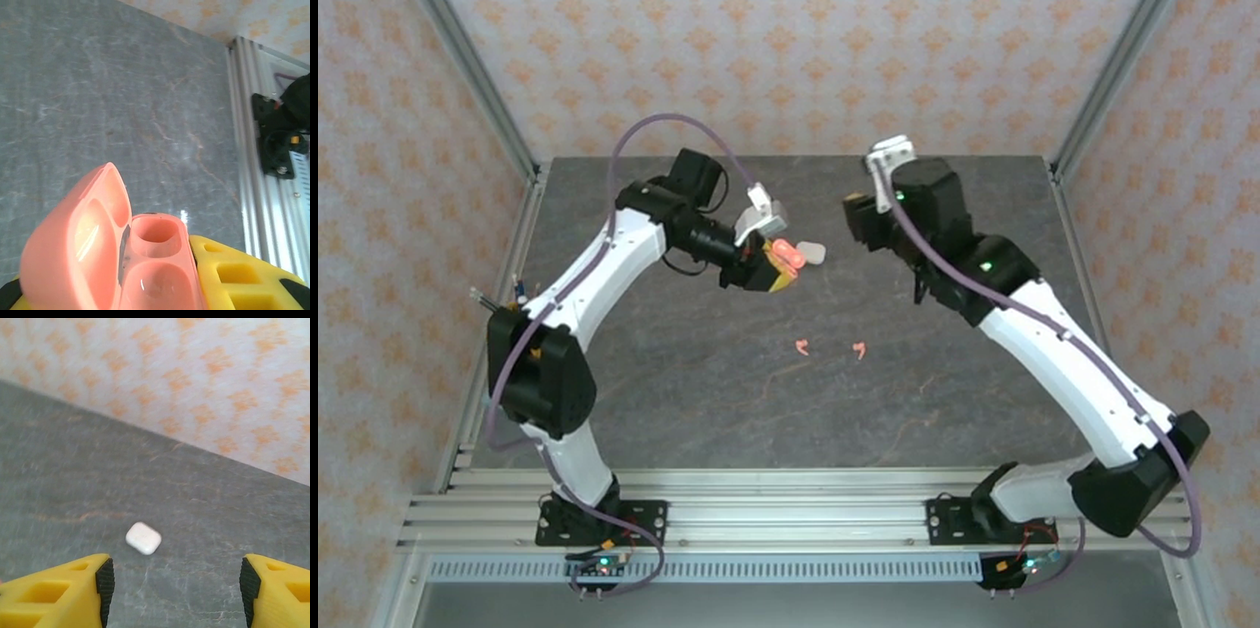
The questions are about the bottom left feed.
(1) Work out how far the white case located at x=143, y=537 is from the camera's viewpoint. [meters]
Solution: 0.445 meters.
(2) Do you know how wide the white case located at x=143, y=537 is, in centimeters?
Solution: 5.9 centimeters.
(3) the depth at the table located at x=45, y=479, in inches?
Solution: 20.4 inches.
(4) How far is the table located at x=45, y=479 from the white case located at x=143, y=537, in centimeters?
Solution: 24.7 centimeters.
